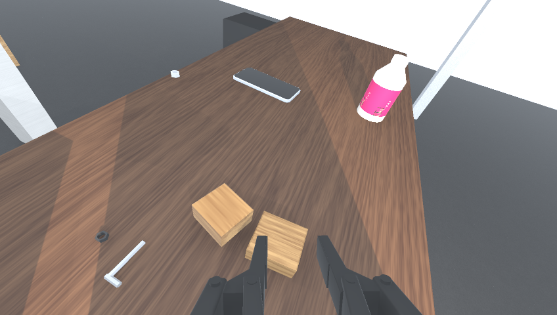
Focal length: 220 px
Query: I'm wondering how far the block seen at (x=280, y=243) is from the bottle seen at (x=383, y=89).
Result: 37.1 centimetres
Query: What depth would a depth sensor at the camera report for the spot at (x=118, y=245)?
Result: 22.6 centimetres
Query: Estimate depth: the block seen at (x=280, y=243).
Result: 23.1 centimetres
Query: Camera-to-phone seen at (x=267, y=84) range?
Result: 50.1 centimetres
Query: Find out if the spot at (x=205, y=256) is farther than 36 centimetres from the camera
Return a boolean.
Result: false
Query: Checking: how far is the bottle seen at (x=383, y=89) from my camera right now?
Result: 43.8 centimetres
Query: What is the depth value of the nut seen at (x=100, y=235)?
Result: 22.8 centimetres
